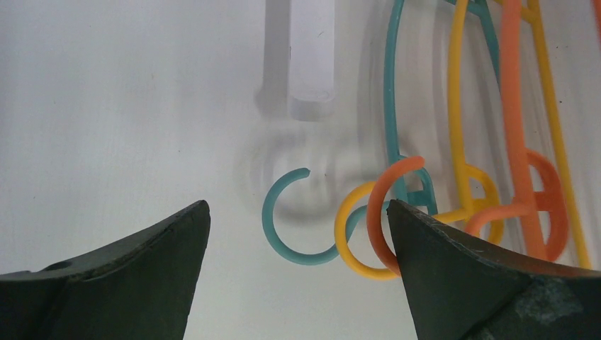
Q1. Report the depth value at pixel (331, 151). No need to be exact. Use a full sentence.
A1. Measured from the camera, pixel (331, 151) is 21 centimetres away.

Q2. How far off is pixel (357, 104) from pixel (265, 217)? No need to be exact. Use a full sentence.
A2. The estimated distance from pixel (357, 104) to pixel (265, 217) is 10 centimetres.

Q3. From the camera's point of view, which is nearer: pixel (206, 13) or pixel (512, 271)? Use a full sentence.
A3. Measured from the camera, the closer of pixel (206, 13) and pixel (512, 271) is pixel (512, 271).

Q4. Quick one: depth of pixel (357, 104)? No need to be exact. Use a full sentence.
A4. The depth of pixel (357, 104) is 22 centimetres.

